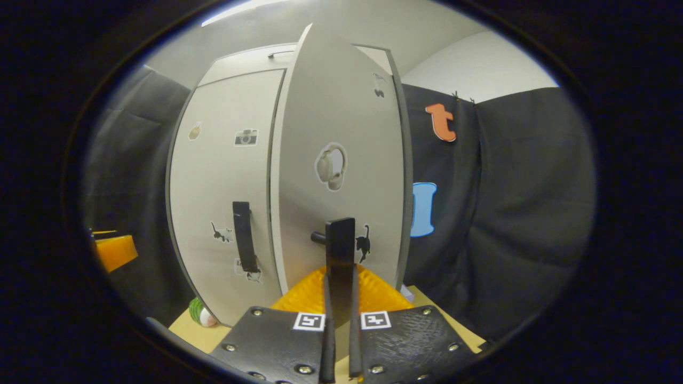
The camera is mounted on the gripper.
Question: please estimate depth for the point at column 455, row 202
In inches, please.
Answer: The camera is 8.9 inches from the point at column 455, row 202.

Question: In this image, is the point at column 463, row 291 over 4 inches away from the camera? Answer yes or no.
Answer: yes

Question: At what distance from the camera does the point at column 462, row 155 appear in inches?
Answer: Estimated at 8.6 inches.

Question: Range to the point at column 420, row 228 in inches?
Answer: It's about 9.1 inches away.

